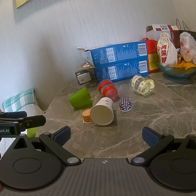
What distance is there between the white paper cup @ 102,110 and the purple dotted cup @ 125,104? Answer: 0.094 metres
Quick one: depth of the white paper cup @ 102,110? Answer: 0.319 metres
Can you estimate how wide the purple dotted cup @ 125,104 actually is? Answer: 0.046 metres
